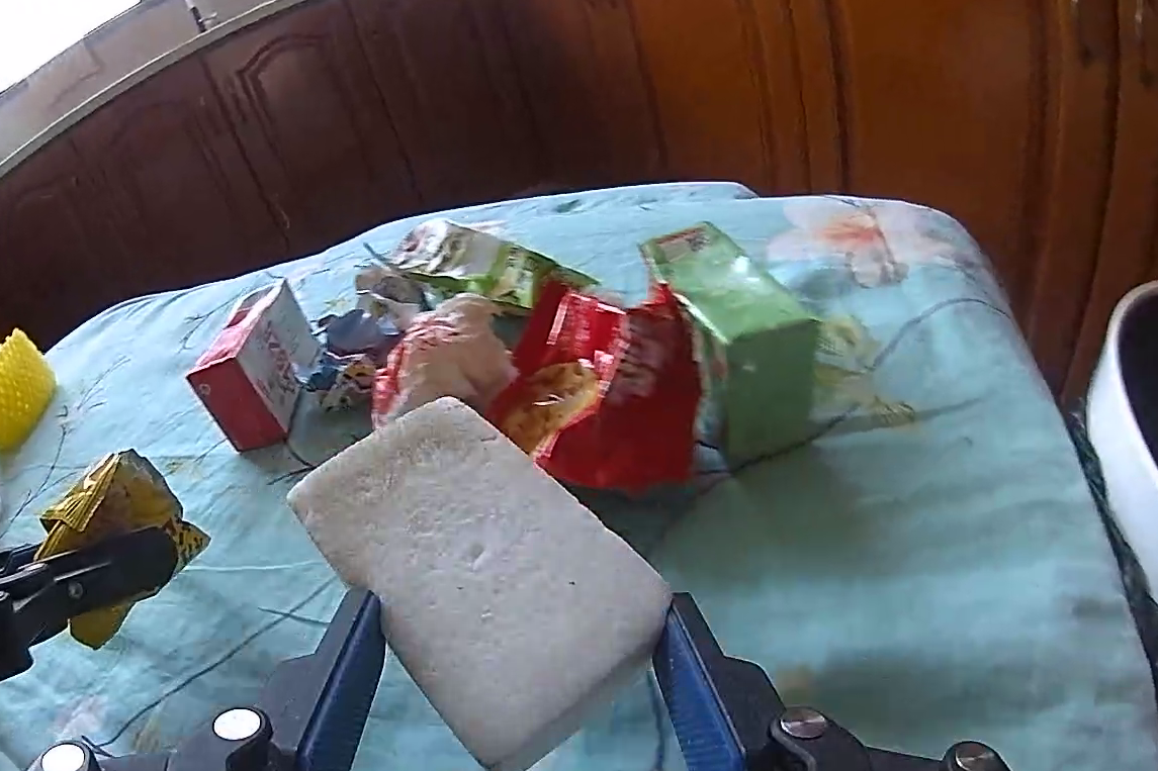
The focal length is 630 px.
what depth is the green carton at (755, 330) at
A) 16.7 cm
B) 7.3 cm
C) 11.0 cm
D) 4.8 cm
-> A
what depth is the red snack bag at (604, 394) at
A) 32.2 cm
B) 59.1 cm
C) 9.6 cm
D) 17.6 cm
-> D
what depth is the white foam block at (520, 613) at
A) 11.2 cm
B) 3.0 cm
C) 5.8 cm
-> A
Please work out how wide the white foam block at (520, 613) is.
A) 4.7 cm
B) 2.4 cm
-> A
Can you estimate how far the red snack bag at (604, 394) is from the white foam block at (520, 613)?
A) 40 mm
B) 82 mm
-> B
